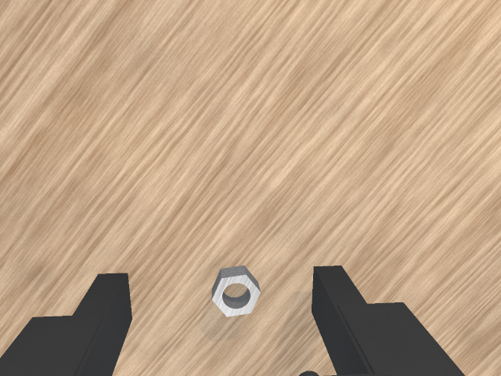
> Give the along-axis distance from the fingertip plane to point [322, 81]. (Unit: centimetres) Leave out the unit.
1.1
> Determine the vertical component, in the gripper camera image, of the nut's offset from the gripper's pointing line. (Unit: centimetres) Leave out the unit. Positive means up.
-0.5
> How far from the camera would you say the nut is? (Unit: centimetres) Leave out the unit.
14.6
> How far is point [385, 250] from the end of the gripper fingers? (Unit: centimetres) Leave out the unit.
6.7
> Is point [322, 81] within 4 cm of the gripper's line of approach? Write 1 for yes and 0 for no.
0
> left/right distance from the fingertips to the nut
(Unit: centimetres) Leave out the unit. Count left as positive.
-0.7
